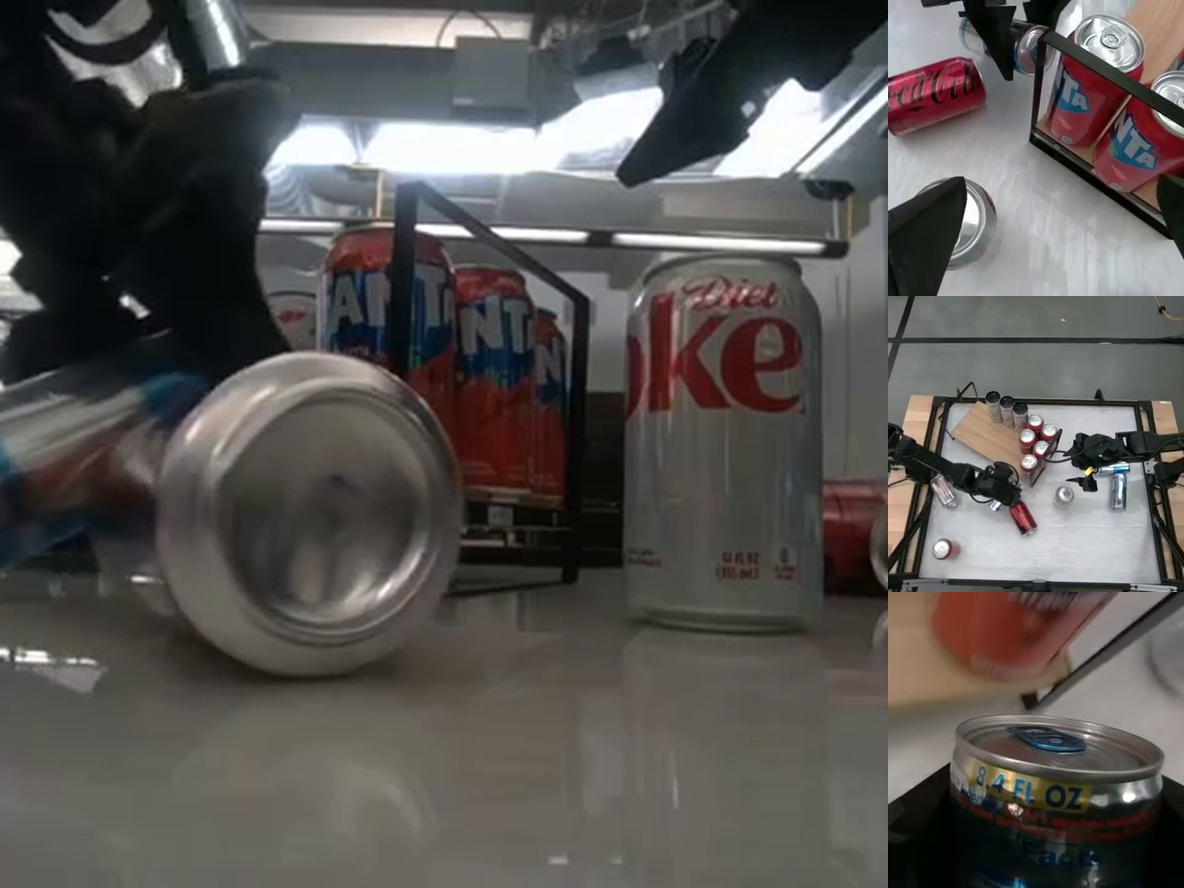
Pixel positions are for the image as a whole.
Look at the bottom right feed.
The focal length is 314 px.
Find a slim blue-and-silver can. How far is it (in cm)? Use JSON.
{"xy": [1057, 772], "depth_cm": 5.9}
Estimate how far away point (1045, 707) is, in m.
0.195
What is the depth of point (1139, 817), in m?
0.063
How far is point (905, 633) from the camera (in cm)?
13.1
